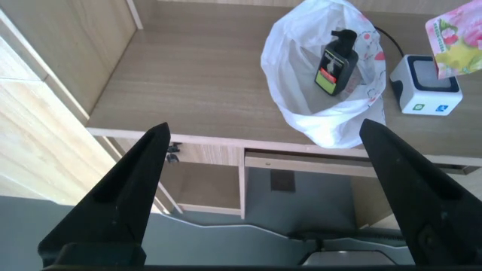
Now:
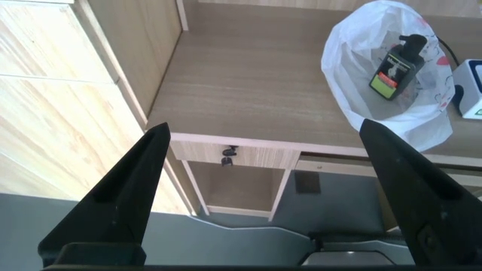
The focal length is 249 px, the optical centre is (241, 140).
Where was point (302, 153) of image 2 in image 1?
[246, 149]
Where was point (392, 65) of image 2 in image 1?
[329, 60]
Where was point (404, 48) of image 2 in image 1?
[338, 44]
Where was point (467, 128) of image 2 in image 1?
[406, 123]
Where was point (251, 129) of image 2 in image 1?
[190, 126]
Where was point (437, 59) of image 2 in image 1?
[376, 55]
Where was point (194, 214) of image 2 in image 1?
[167, 212]
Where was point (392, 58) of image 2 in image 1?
[329, 53]
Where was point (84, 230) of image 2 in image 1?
on the gripper
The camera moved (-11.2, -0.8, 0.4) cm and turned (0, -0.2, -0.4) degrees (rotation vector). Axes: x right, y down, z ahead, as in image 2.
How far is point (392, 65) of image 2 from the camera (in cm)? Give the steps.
Same point in image 1: (329, 60)
Lens distortion: small
With the camera's turn undone = (329, 60) rotated by (0, 0.2, 0.4) degrees = (331, 61)
Shift in x = 331 - 392 = -61 px
Pixels from centre = 331 - 241 = 90 px
Depth = (focal length * move right - pixels from centre * move ahead) / shift = (249 * (-11.2) - 90 * 0.4) / (-61) = (-2788.8 - 36) / (-61) = -2824.8 / (-61) = 46.3 cm
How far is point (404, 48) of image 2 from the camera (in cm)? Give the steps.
Same point in image 1: (338, 44)
Lens distortion: small
With the camera's turn undone = (338, 44) rotated by (0, 0.2, 0.4) degrees = (340, 45)
Shift in x = 340 - 404 = -64 px
Pixels from centre = 340 - 241 = 99 px
Depth = (focal length * move right - pixels from centre * move ahead) / shift = (249 * (-11.2) - 99 * 0.4) / (-64) = (-2788.8 - 39.6) / (-64) = -2828.4 / (-64) = 44.2 cm
